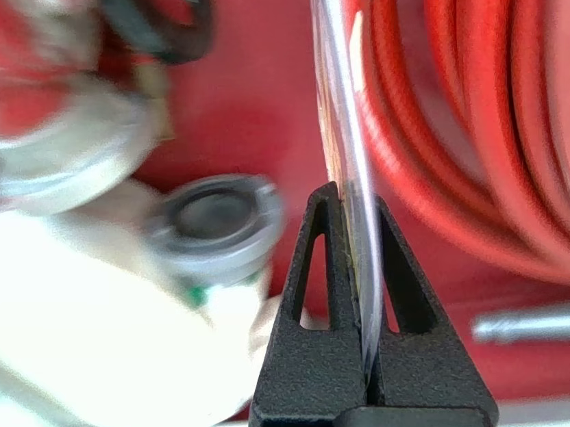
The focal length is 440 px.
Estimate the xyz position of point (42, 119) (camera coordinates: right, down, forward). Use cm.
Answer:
(-13.2, -5.2, 24.9)

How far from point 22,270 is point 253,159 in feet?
0.624

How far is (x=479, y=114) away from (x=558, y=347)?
0.324 metres

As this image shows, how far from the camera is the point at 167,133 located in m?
0.333

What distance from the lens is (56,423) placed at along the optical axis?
0.429m

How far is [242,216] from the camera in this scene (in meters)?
0.347

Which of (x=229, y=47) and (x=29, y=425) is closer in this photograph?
(x=229, y=47)

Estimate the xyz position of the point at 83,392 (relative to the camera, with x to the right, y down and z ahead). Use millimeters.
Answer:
(-190, 170, 431)

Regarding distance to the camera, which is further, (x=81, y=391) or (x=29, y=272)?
(x=81, y=391)

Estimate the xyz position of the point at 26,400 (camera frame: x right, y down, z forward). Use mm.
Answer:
(-228, 165, 403)

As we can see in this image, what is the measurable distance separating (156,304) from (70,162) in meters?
0.132

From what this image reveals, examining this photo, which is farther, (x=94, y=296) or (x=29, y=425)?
(x=29, y=425)

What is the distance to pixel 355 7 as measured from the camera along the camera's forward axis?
0.675ft

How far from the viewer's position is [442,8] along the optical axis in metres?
0.203

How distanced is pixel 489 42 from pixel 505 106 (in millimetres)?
31

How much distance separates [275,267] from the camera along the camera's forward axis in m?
0.463

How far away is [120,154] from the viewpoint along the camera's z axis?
10.56 inches

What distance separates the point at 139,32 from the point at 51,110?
9.3cm

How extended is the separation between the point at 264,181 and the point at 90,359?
0.221 m

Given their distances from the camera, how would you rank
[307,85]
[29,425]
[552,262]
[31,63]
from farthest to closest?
[29,425], [307,85], [552,262], [31,63]

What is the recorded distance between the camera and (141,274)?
0.330 metres

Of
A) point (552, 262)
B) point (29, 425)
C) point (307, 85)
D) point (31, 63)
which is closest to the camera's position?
point (31, 63)

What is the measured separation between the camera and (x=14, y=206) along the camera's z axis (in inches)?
11.05
